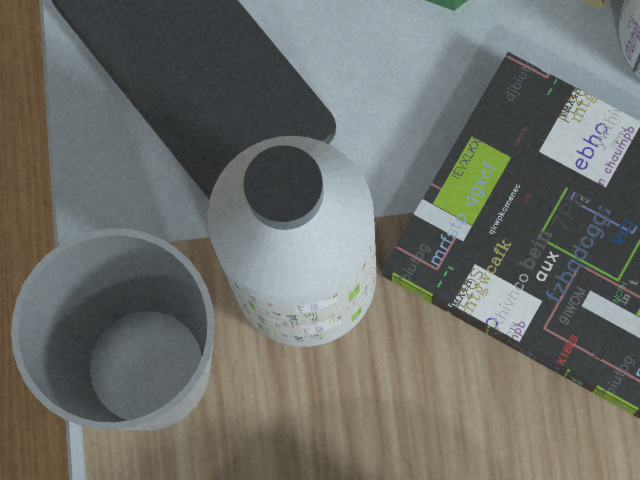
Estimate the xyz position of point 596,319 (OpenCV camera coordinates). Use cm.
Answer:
(12.6, 3.6, 82.6)

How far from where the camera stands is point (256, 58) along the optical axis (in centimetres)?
87.0

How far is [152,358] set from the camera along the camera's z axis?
0.844 m

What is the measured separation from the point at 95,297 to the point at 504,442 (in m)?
0.198

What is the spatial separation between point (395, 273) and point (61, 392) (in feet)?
0.540

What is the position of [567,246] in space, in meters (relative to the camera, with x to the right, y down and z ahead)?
(0.113, 0.003, 0.834)

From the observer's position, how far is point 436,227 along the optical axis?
0.838 meters

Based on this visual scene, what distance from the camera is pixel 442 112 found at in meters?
0.869

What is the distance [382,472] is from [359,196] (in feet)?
0.530

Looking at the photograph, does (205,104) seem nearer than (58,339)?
No

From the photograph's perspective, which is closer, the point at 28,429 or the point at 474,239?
the point at 474,239

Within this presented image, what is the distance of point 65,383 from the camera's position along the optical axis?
2.600 feet

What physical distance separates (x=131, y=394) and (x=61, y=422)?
35.32 inches

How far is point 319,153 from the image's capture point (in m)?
0.728

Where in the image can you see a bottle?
[295, 239]

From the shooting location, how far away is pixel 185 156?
33.89 inches

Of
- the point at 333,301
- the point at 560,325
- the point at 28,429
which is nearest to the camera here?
the point at 333,301

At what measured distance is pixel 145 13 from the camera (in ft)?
2.879
